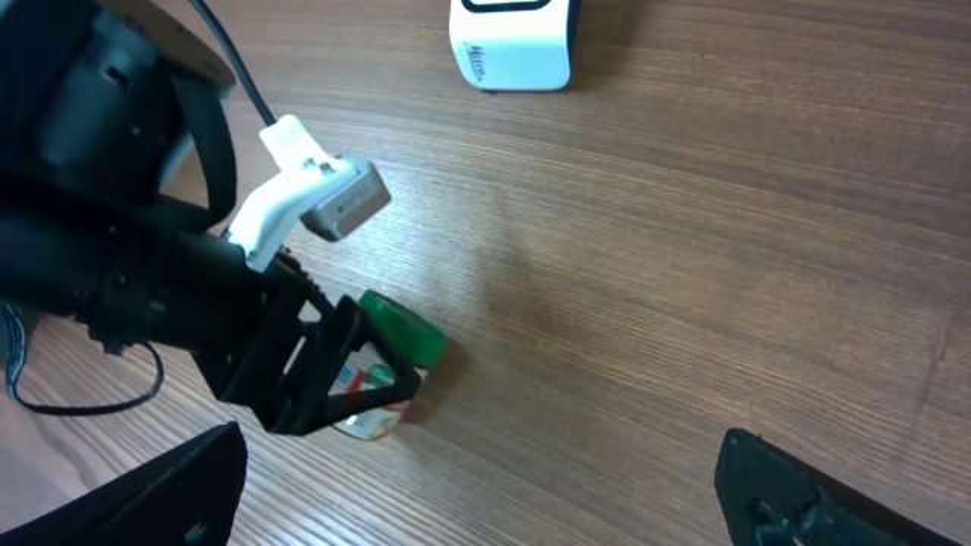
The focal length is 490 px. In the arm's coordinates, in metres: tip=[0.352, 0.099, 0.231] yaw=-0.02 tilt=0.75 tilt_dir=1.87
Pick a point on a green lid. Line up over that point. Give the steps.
Green lid: pixel (416, 338)
Spot straight below the gripper: (587, 424)
Error right in the picture ≈ -0.100 m
Error up in the picture ≈ 0.052 m
Picture right, in the arm's axes = (cos(yaw), sin(yaw)) = (cos(-0.02), sin(-0.02)) = (1.000, -0.020)
Picture up, in the arm's axes = (-sin(yaw), cos(yaw)) = (0.020, 1.000)
Move = error right × picture right + error up × picture up = -0.100 × (1.000, -0.020) + 0.052 × (0.020, 1.000) = (-0.099, 0.054) m
New position = tip + move = (0.352, 0.099) + (-0.099, 0.054) = (0.253, 0.153) m
Length of the move = √((-0.099)² + 0.054²) = 0.113 m
Lined up before moving (within 0.02 m)? 0.113 ≥ 0.02, so no
